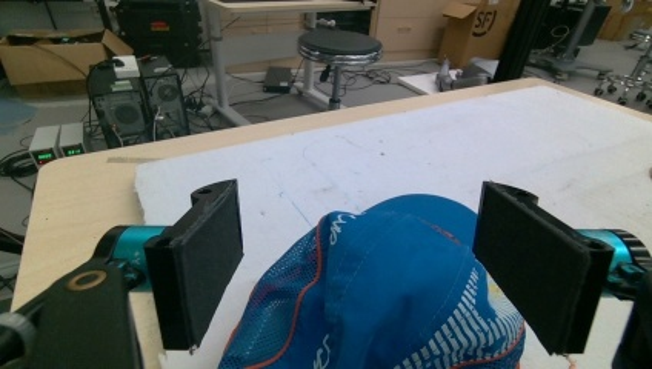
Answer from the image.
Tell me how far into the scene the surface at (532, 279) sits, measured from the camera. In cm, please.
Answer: 7.7 centimetres
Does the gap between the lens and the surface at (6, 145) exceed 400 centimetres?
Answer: nope
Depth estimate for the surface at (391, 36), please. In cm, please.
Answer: 295.9 centimetres
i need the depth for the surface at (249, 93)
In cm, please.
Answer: 225.4 centimetres
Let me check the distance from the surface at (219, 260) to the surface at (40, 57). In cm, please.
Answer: 252.7 centimetres
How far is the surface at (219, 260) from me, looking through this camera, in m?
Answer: 0.085 metres
